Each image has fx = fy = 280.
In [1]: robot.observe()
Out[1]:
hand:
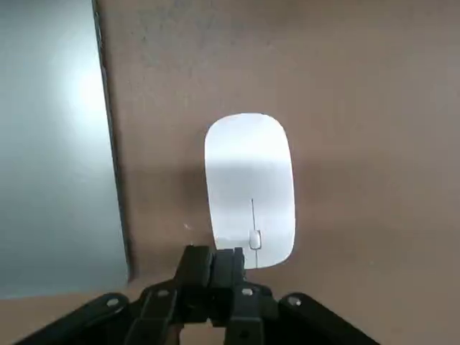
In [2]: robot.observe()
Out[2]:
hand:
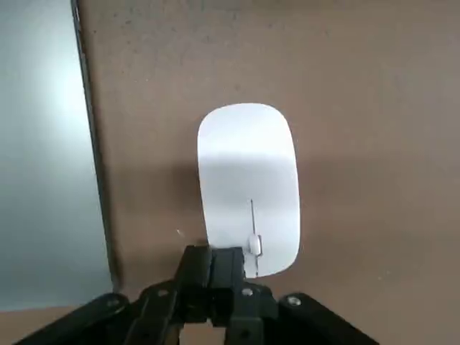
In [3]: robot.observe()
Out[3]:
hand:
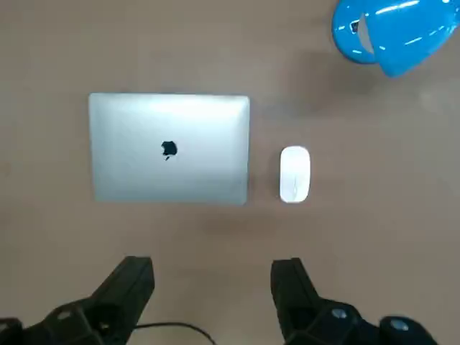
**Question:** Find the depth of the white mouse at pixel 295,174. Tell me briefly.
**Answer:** I'd say 54.9 centimeters.

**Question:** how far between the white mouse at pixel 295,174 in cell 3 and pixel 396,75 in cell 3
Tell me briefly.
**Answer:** ~29.0 centimeters

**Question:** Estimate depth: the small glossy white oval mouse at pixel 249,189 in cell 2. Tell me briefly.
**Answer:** The small glossy white oval mouse at pixel 249,189 in cell 2 sits about 17.2 centimeters away.

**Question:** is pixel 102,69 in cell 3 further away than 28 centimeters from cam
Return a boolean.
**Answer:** True

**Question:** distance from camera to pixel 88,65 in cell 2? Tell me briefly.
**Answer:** The depth is 16.8 centimeters.

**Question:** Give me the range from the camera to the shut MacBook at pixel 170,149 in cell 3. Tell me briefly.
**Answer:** About 54.0 centimeters from the camera.

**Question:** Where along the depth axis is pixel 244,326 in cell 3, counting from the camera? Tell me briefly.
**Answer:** It's roughly 61.4 centimeters from the lens.

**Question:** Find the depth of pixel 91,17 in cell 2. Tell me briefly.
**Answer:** 16.4 centimeters or so.

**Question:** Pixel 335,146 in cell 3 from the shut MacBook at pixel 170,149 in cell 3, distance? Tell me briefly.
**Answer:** That's roughly 32.4 centimeters.

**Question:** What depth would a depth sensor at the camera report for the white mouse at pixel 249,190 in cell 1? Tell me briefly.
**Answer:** Depth: 19.4 centimeters.

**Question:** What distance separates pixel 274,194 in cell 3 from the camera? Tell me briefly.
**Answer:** Looks like 56.5 centimeters.

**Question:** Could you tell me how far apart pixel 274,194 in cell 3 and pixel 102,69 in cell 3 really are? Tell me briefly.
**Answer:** Around 41.1 centimeters, point to point.

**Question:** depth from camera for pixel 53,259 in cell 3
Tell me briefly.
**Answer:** Roughly 58.2 centimeters from the viewpoint.

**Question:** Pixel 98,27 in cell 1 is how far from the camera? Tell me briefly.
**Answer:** 18.3 centimeters, roughly.

